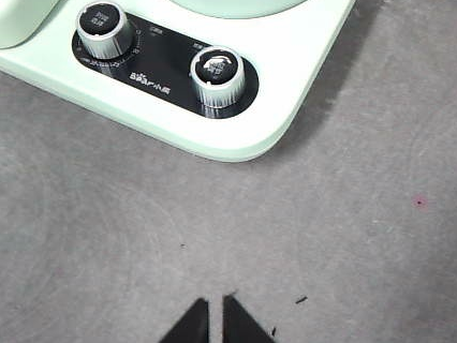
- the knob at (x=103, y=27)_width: 1.3in
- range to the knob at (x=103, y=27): 12.3in
